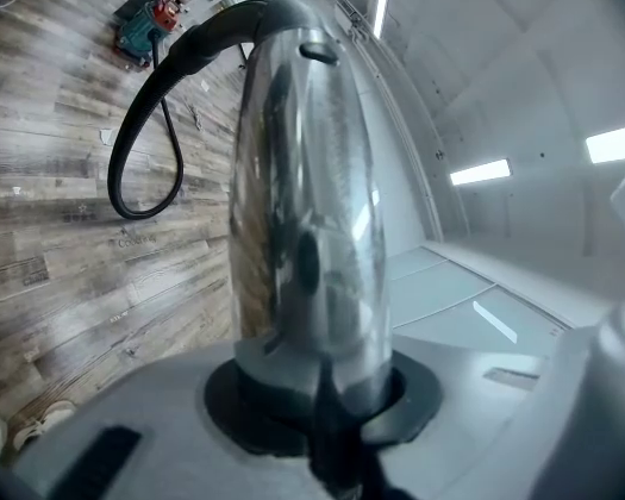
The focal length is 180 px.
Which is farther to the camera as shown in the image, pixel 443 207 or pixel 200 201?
pixel 443 207

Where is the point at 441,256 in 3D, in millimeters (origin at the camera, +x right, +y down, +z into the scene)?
(2303, 139, 2850)

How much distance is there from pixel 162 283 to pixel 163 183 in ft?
1.97

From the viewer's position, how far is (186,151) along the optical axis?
1098 mm

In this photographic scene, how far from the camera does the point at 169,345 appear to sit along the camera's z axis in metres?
0.67

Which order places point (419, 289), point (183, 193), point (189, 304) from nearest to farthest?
point (189, 304) → point (183, 193) → point (419, 289)

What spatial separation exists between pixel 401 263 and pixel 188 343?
136.50 inches

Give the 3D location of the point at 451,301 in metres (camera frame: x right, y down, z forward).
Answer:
(1.585, 0.610, 1.737)

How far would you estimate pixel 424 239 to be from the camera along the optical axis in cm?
385.6

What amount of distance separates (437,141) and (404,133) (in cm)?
70.8

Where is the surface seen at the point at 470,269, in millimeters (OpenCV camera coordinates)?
(2203, 300, 2046)

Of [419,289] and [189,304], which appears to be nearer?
[189,304]

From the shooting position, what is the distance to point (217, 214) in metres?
1.32

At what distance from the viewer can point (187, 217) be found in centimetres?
101.8

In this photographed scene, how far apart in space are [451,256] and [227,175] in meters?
3.47

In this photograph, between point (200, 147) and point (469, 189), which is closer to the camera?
point (200, 147)

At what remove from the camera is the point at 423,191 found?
129.58 inches

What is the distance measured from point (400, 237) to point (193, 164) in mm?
4033

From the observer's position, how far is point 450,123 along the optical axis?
2619mm

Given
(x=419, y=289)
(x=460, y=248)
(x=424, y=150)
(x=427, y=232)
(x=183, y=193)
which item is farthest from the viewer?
(x=427, y=232)

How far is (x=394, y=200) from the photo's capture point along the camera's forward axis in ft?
12.31

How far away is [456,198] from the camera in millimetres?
2983

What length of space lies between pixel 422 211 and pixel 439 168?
40.91 inches
